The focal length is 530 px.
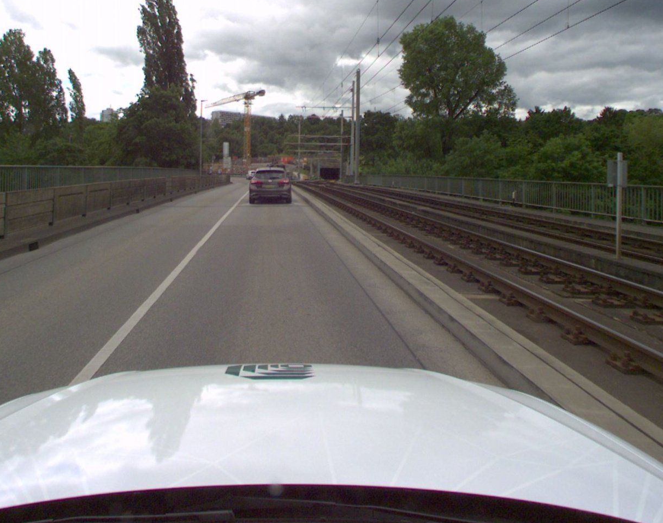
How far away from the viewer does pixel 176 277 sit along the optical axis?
23.5 feet

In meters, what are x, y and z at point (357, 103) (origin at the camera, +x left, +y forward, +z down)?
(-2.65, 53.90, -16.16)

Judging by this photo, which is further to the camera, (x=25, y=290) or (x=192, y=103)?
(x=192, y=103)

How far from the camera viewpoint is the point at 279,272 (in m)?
7.61

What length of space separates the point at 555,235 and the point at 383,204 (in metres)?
9.23

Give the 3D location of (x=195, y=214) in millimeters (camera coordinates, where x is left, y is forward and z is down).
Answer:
(4275, 16173, -1414)

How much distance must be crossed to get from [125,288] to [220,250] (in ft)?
9.69

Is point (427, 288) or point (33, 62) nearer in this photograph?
point (427, 288)

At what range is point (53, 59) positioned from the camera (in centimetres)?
6410

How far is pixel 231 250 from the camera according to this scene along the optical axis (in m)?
9.47

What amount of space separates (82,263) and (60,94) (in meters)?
69.7

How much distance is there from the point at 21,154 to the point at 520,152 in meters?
59.6

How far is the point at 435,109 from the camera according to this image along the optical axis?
78.8 metres

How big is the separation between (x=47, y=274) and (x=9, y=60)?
70.5 m

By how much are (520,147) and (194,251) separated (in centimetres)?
6256

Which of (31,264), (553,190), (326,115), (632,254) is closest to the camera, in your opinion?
(31,264)

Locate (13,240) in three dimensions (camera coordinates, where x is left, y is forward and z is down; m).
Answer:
(5.66, 8.87, -0.31)

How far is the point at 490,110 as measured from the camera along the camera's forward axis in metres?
75.8

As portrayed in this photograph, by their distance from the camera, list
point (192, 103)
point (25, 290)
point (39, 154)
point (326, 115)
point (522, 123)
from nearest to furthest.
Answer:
point (25, 290) → point (39, 154) → point (326, 115) → point (192, 103) → point (522, 123)

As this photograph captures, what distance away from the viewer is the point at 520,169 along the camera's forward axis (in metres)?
71.8

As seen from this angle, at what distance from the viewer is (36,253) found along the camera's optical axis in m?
8.66

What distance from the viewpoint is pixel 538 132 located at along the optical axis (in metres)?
78.7
